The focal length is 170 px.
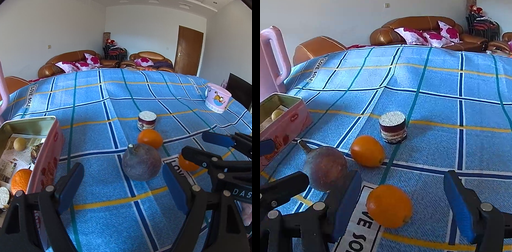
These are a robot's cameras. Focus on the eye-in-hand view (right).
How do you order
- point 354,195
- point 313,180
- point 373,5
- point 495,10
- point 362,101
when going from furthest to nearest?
point 495,10 → point 373,5 → point 362,101 → point 313,180 → point 354,195

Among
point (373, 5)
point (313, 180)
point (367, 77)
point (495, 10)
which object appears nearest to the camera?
point (313, 180)

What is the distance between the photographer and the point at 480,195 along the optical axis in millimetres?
131

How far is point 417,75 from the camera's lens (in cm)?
31.9

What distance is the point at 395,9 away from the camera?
2.33m

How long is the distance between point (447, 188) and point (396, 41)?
2.41 metres

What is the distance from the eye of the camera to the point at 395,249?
0.11 m

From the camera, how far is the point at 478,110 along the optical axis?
237 mm

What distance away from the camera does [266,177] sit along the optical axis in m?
0.19

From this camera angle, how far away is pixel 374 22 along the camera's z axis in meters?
2.29

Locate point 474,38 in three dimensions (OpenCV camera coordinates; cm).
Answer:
(168.0, -173.1, 260.6)

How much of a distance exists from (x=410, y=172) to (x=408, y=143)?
0.05 m

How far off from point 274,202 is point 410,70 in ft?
1.05

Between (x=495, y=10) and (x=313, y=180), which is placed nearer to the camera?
(x=313, y=180)

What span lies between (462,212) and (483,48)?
3451 millimetres

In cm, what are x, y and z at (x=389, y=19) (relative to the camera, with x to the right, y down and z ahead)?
(2.5, -177.1, 239.0)

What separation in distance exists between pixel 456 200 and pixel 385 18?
114.11 inches

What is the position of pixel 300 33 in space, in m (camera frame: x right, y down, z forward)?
(-1.175, -1.237, 1.790)

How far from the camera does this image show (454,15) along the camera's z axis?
2974 millimetres

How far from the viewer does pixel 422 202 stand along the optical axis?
142 mm

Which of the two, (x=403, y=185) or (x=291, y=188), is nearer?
(x=291, y=188)

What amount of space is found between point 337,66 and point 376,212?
399mm
